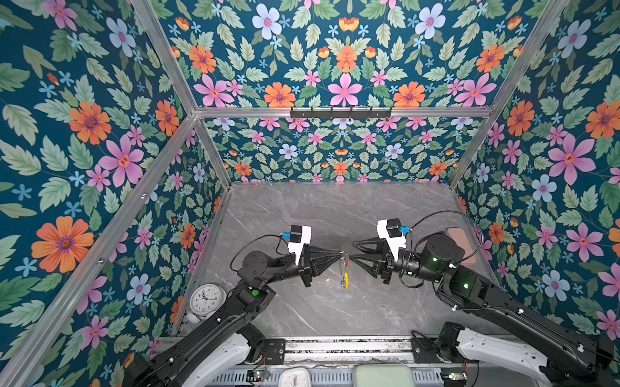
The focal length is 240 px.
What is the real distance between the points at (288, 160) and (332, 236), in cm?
43.9
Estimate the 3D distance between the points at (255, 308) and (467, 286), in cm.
46.5
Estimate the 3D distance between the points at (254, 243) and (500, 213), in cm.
96.1
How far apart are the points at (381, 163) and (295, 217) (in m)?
0.497
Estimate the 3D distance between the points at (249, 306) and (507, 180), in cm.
99.1
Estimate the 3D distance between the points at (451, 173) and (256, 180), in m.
1.027
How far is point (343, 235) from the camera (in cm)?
105.4
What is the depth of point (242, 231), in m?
1.053
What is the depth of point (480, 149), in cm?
106.1
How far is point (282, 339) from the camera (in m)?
0.785
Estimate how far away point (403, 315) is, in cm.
83.2
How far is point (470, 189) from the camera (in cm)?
113.1
